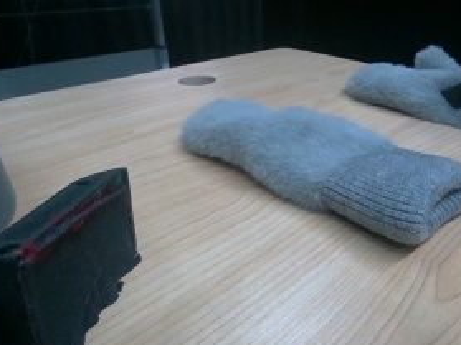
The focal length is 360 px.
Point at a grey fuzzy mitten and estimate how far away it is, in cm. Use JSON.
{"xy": [329, 165], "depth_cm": 22.9}
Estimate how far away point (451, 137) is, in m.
0.326
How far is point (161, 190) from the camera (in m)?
0.246
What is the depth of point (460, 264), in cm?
18.5
